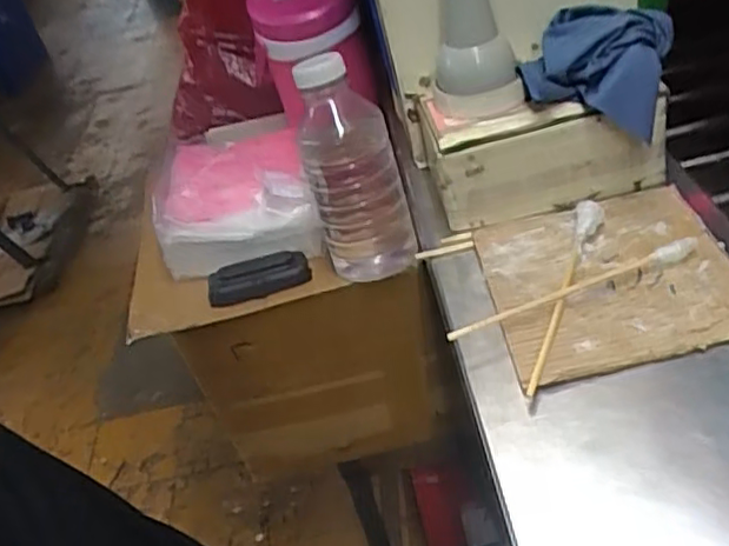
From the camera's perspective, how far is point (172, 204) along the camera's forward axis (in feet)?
2.808

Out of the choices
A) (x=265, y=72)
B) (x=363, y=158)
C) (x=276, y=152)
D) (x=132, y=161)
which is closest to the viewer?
(x=363, y=158)

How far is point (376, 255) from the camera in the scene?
28.81 inches

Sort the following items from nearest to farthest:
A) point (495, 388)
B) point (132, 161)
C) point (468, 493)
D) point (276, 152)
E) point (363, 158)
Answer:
1. point (495, 388)
2. point (363, 158)
3. point (276, 152)
4. point (468, 493)
5. point (132, 161)

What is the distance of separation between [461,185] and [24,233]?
2.201m

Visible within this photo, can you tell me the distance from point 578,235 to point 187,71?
658mm

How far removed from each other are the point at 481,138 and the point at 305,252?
290mm

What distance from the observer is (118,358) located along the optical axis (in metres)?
2.110

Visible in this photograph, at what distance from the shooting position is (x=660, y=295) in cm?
53.0

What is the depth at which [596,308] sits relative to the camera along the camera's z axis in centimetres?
53.1

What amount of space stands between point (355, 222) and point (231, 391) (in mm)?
266

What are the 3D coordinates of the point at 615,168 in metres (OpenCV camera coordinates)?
(0.215, -0.089, 0.628)

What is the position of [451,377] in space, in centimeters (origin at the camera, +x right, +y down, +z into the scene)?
(10.6, 12.7, 89.4)

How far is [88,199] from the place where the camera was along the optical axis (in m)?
2.710

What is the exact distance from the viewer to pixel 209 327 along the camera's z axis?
0.779 m

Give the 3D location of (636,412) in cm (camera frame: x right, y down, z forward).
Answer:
(17.3, 8.9, 46.4)

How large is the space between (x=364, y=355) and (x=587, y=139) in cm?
36.5

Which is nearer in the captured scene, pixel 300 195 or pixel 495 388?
pixel 495 388

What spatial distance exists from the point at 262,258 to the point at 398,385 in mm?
233

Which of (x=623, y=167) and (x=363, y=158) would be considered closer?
(x=623, y=167)

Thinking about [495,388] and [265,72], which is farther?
[265,72]

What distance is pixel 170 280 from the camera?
33.03 inches

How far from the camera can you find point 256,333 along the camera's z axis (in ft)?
2.610
